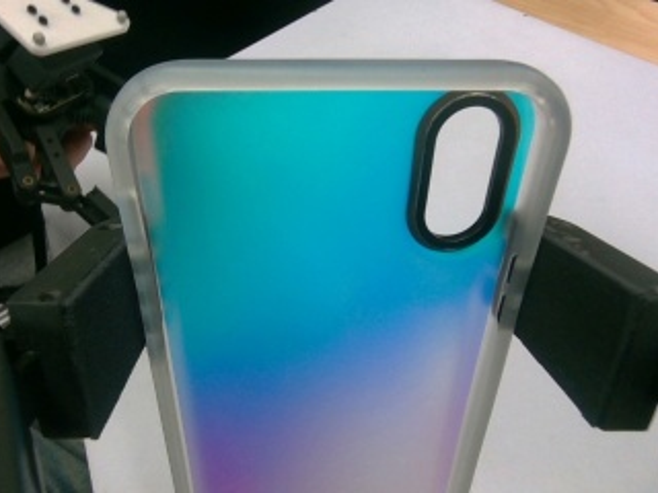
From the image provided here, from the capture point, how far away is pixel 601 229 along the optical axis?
28.9 centimetres

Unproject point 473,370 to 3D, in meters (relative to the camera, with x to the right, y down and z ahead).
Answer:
(0.029, 0.025, 0.093)

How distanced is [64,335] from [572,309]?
0.262 feet

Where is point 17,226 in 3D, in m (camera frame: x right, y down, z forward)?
(-0.905, -0.057, 1.228)

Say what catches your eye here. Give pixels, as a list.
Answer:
- phone case (313, 298)

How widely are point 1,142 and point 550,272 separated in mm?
279

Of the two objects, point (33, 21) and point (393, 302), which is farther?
point (33, 21)

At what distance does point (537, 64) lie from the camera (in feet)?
1.281

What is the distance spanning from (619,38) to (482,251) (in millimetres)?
454

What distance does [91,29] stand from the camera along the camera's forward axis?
0.242m

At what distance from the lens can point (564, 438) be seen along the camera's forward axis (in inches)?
8.90

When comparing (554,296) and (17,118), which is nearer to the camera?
(554,296)

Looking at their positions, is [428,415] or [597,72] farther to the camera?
[597,72]

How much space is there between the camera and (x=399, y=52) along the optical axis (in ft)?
1.453

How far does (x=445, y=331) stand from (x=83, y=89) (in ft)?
0.929

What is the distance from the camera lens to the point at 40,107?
0.249m

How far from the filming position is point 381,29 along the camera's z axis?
47.4 centimetres

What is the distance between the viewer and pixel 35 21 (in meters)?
0.221
